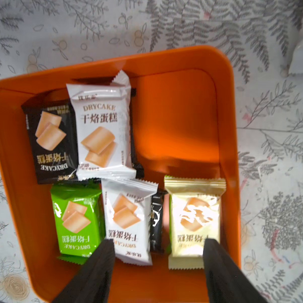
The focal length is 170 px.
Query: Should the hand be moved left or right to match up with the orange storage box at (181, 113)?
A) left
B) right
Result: B) right
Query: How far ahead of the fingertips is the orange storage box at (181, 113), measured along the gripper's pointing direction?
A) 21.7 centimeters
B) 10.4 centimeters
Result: B) 10.4 centimeters
